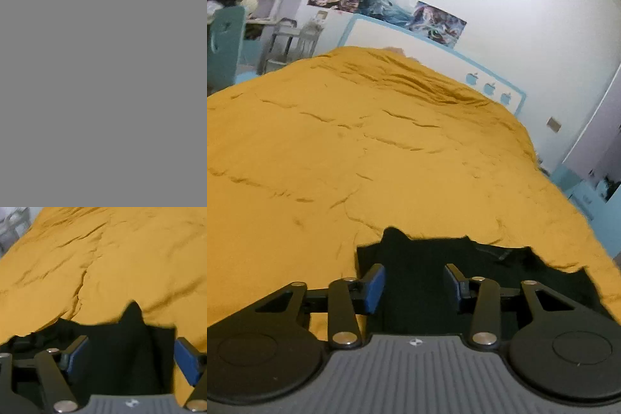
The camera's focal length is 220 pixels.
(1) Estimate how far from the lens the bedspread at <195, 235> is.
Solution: 521 mm
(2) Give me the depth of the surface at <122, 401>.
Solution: 63 mm
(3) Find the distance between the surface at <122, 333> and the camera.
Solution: 347 mm
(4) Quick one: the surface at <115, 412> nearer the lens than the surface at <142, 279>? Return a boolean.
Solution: true
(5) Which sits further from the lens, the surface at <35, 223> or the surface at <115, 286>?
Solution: the surface at <35, 223>
